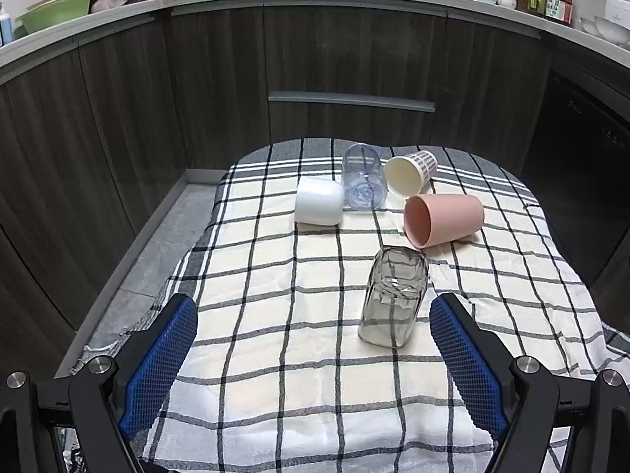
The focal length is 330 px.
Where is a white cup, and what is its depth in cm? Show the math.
Position in the image: (318, 200)
Opposite edges: (295, 199), (343, 205)
Span in the image = √((343 - 295)² + (205 - 199)²) = 48 px
True span ≈ 6.6 cm
Distance from the camera = focal length × true span / span in the image = 330 × 6.6 / 48 = 45.4 cm
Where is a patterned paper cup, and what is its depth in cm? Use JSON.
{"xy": [410, 172], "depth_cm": 50.5}
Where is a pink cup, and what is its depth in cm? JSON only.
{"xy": [444, 219], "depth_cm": 41.0}
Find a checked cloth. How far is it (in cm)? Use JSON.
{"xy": [295, 360], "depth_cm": 31.2}
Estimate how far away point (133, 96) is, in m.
0.890
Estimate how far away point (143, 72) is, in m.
0.916
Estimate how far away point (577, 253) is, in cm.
70.9
